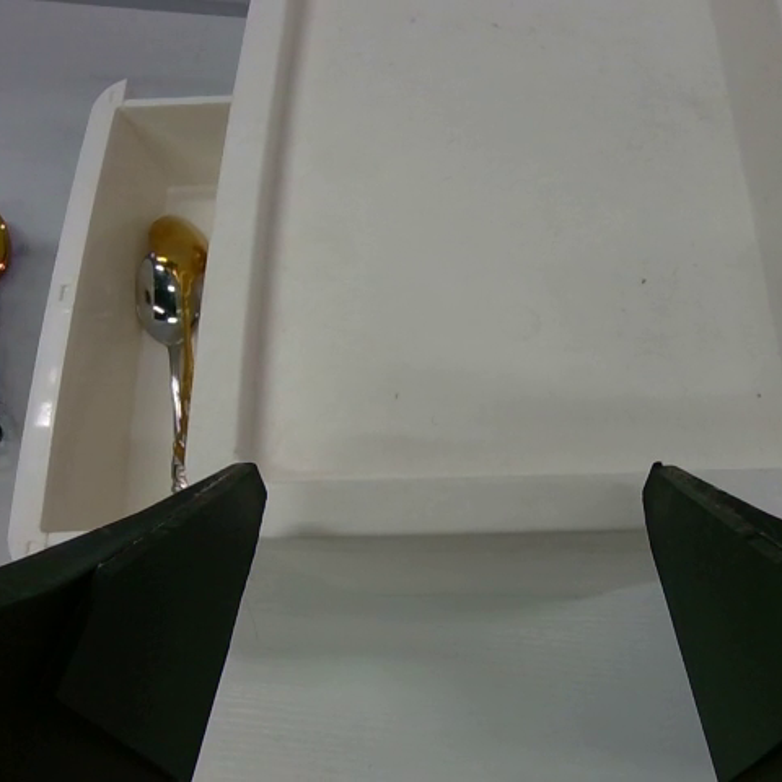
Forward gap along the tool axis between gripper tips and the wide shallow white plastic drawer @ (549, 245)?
92 mm
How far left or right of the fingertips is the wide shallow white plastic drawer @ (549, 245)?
Right by 32 mm
